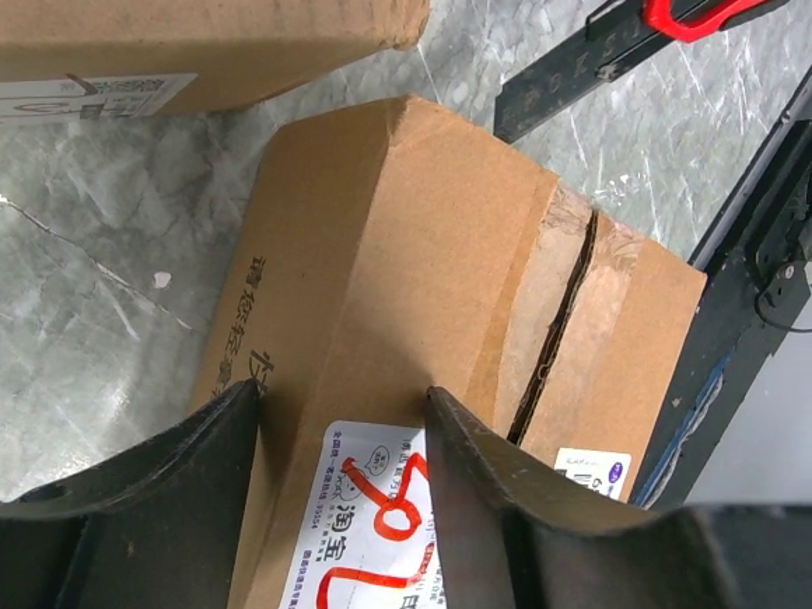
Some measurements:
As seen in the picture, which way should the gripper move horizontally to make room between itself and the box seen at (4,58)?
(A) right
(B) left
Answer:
A
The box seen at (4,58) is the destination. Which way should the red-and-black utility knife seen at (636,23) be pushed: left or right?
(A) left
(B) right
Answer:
A
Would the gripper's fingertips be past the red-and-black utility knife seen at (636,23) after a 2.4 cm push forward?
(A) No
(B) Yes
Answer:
A
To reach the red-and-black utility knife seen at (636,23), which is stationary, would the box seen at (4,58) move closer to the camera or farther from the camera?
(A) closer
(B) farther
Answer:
B
